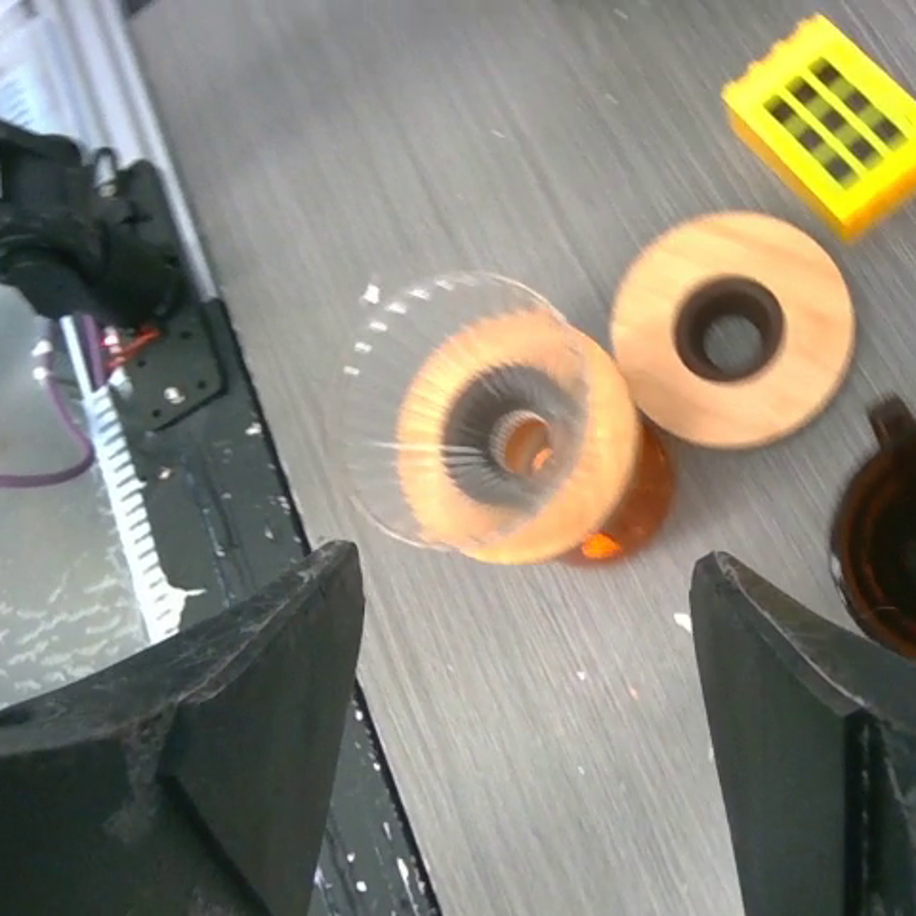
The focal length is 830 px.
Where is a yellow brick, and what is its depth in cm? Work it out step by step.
Location: (863, 147)
Endpoints: (765, 55), (907, 197)
Span in the image = sqrt((907 - 765)**2 + (197 - 55)**2) = 201 px
Actual span ~ 10.5 cm
Distance from the camera = focal length * actual span / span in the image = 830 * 10.5 / 201 = 43.4 cm
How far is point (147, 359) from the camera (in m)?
0.56
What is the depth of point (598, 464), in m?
0.31
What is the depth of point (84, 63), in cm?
64.2
